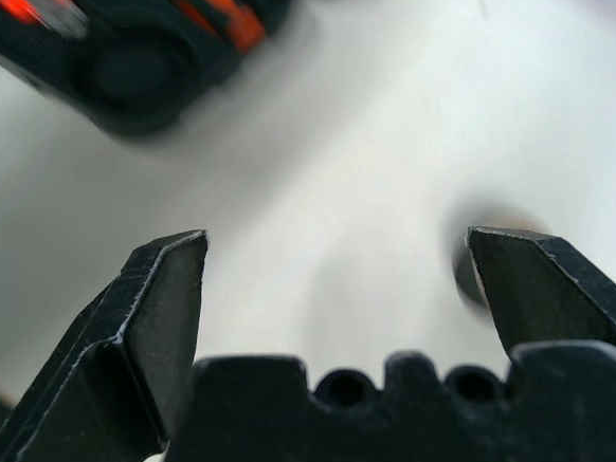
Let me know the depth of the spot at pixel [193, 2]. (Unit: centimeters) 20.8 cm
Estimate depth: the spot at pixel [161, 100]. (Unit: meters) 0.195 m
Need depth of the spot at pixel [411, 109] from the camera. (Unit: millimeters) 237 mm
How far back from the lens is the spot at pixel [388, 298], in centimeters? 19.5 cm
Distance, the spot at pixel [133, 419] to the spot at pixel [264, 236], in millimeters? 136 mm
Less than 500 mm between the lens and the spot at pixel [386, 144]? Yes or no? yes
